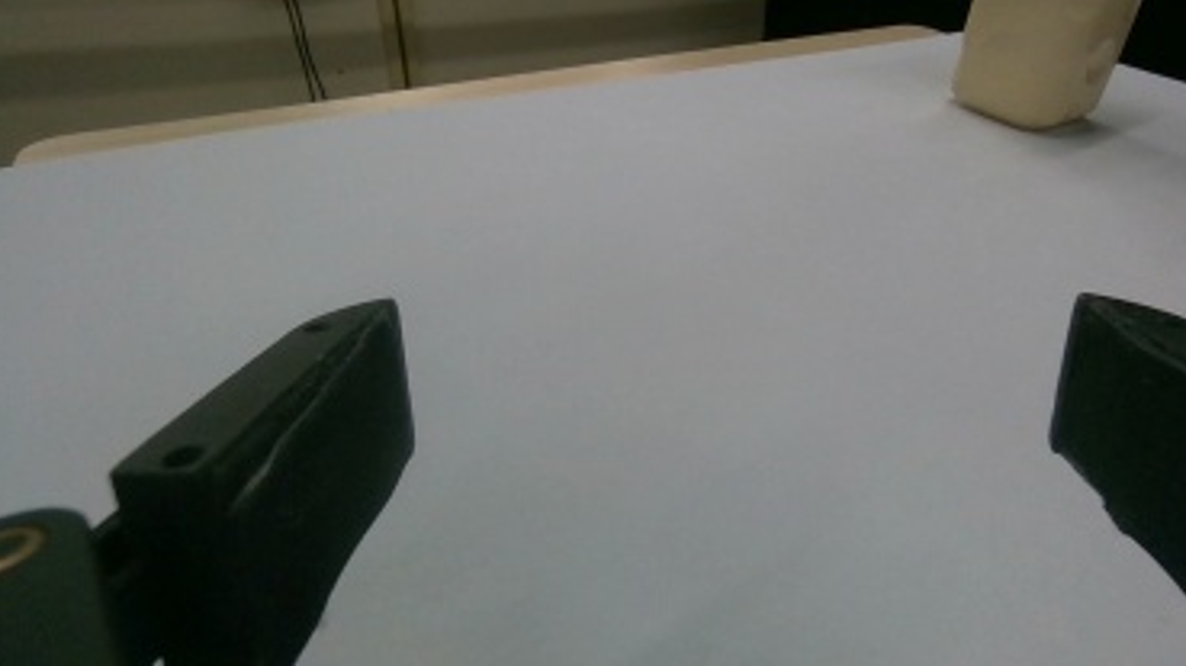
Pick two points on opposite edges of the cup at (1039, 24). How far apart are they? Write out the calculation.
True size ≈ 9.6 cm
Edge pixels: (976, 3), (1119, 51)
Size in pixels = √((1119 − 976)² + (51 − 3)²) = 151 px
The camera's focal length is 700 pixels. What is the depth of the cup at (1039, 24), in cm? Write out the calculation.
Distance = focal length × true size / size in pixels = 700 × 9.6 / 151 = 44.5 cm
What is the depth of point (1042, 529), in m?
0.20
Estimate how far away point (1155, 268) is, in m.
0.33
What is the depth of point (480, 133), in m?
0.41
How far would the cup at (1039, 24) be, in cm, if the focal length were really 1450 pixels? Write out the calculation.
Distance = focal length × true size / size in pixels = 1450 × 9.6 / 151 = 92.2 cm
